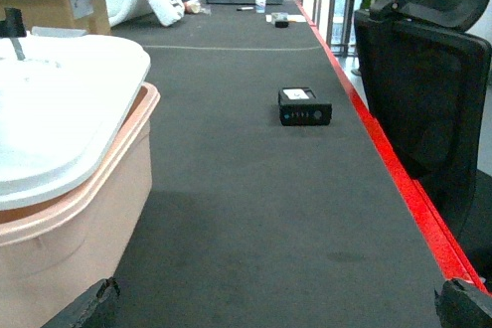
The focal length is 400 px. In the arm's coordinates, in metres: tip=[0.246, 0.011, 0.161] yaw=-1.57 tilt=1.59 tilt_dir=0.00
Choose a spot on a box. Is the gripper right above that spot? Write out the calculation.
Box: at (33, 250)
Spot straight below the gripper: below the image
Gap right in the image ~ -0.146 m
Gap up in the image ~ 0.131 m
Image right, in the arm's axes = (cos(yaw), sin(yaw)) = (cos(-1.57), sin(-1.57)) = (0.001, -1.000)
Image up, in the arm's axes = (-sin(yaw), cos(yaw)) = (1.000, 0.001)
Move = gap right * image right + gap up * image up = -0.146 * (0.001, -1.000) + 0.131 * (1.000, 0.001) = (0.131, 0.146) m
Goal = tip + move = (0.246, 0.011) + (0.131, 0.146) = (0.377, 0.157) m
Length of the move = sqrt(0.131**2 + 0.146**2) = 0.196 m
Lined up (within 0.02 m)? 0.196 >= 0.02, so no
